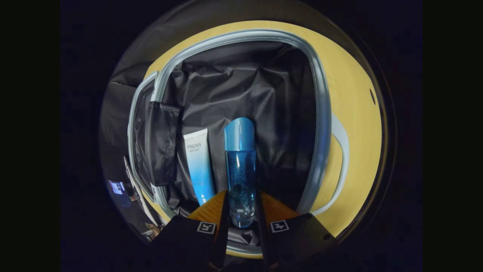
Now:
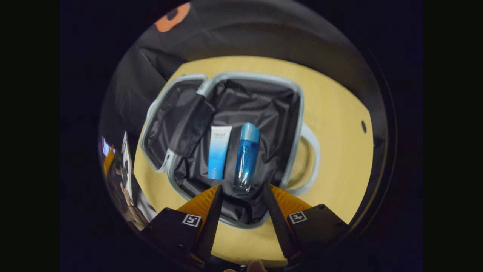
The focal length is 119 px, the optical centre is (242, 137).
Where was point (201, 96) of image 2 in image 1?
[153, 102]
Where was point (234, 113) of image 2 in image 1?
[206, 105]
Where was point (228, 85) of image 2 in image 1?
[188, 69]
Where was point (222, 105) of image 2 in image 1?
[188, 99]
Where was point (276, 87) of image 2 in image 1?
[256, 46]
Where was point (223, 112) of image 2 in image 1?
[191, 109]
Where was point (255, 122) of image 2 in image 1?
[243, 111]
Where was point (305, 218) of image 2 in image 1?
on the gripper
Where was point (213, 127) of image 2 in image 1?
[184, 136]
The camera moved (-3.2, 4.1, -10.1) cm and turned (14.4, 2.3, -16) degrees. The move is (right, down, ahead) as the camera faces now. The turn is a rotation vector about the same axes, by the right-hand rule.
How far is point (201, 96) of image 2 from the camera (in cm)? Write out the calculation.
Same point in image 1: (153, 102)
Lens distortion: too large to triangulate
Estimated depth ≈ 25.0 cm
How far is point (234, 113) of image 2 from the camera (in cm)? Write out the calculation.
Same point in image 1: (206, 105)
Lens distortion: too large to triangulate
Estimated depth ≈ 28.6 cm
